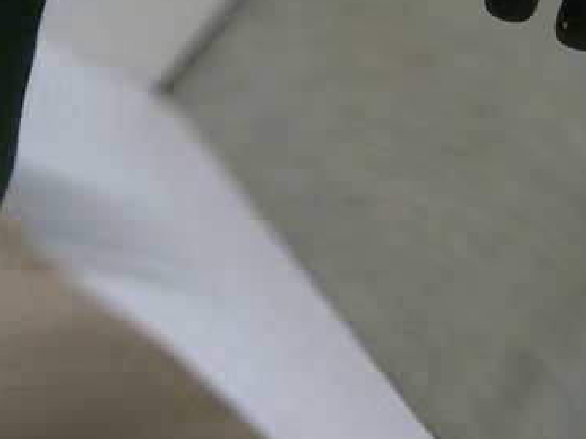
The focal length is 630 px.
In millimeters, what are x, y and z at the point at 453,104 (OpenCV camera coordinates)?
(168, -121, 645)

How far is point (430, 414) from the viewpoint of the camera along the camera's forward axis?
0.592 m

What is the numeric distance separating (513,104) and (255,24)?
378mm

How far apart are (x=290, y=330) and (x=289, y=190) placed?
222 mm

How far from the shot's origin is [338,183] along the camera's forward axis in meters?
0.704

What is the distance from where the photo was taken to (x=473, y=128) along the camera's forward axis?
0.627 metres

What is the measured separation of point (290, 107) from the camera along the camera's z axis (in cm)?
76.6

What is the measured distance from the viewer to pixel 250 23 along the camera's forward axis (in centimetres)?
83.6

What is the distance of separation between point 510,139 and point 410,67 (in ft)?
0.483

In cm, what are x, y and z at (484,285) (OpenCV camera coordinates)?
(18.1, 6.2, 58.9)

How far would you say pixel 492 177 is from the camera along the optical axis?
60.6 cm

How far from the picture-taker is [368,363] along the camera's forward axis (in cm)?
62.2

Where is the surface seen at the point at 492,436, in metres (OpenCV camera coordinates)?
(0.178, 0.193, 0.557)

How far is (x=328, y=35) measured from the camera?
75.7cm

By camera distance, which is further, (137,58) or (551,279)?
(137,58)

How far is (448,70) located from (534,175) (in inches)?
5.98

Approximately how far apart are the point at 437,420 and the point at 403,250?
16.7 cm

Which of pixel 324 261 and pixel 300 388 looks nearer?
pixel 300 388

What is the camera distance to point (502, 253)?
0.586m

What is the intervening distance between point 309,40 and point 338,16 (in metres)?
0.046
